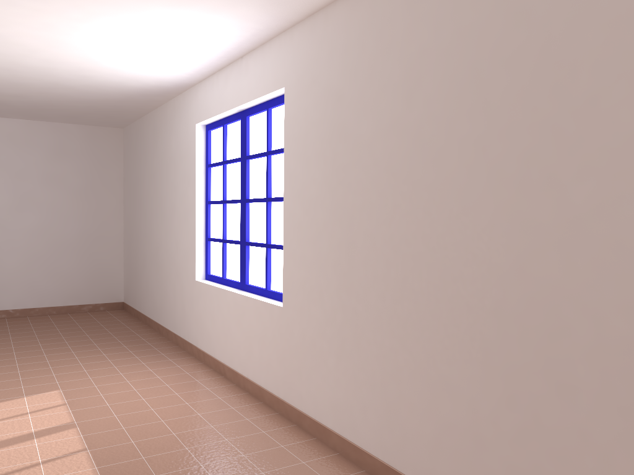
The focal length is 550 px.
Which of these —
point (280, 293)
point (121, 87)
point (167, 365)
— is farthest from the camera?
point (121, 87)

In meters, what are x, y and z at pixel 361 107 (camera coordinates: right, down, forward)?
(0.23, -0.67, 2.83)

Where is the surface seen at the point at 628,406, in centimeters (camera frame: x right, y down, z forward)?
(95, 52, 168)

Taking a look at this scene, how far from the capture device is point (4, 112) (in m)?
6.48

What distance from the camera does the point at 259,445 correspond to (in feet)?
10.3

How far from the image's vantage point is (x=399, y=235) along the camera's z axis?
259 centimetres

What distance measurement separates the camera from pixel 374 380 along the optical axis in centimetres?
277

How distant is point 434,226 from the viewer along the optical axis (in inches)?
94.1

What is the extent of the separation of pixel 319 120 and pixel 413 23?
87 cm

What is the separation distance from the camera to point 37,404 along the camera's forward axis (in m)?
3.75

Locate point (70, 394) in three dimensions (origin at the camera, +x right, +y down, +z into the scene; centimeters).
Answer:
(-179, 114, 398)

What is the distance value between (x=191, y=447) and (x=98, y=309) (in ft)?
16.2

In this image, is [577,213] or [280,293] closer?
[577,213]

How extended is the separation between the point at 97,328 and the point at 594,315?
18.8 feet

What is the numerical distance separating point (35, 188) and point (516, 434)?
6.75m

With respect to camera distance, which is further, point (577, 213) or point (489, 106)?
point (489, 106)

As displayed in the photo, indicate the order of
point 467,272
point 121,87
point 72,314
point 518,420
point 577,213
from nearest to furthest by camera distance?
point 577,213 → point 518,420 → point 467,272 → point 121,87 → point 72,314

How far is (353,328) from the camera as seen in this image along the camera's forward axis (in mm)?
2921

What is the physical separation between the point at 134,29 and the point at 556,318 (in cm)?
305

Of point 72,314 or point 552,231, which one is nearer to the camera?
point 552,231

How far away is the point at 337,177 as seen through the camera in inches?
120

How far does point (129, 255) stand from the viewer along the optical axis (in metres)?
7.31

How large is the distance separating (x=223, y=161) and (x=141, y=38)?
1269 mm
